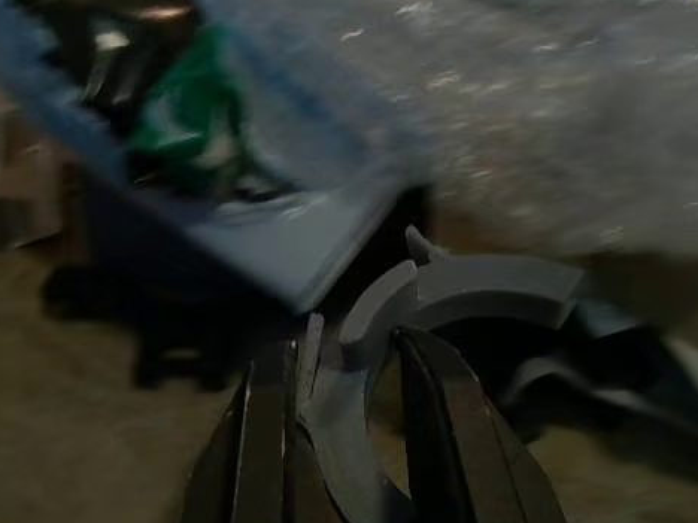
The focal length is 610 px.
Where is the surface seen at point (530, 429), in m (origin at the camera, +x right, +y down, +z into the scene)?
(0.049, 0.046, 0.168)

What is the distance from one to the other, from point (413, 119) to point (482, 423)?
0.09 metres

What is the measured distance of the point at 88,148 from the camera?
151mm

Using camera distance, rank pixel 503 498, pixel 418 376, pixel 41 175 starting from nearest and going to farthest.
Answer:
pixel 503 498 < pixel 418 376 < pixel 41 175

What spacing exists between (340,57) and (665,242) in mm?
91

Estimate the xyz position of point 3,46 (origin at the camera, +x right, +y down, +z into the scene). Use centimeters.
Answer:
(-9.8, -6.1, 16.4)

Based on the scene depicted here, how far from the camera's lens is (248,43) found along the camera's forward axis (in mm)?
162

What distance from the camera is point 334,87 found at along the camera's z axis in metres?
0.16

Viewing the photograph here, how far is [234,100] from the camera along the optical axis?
147 millimetres

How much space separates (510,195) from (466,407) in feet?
0.22

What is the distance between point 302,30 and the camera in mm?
167

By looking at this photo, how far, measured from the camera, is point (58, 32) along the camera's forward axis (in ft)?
0.53

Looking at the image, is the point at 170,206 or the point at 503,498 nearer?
the point at 503,498

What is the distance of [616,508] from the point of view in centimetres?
16.2

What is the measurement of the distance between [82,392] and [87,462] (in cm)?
2.5

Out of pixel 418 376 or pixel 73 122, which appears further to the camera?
pixel 73 122

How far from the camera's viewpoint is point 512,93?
0.16 meters

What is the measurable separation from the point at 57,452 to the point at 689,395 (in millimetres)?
170

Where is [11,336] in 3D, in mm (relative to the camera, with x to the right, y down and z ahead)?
(-115, 25, 197)

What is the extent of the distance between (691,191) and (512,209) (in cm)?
4.1

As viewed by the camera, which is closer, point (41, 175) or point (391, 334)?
point (391, 334)

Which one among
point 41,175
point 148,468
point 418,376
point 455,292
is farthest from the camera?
point 41,175

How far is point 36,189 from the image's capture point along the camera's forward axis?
0.789 ft
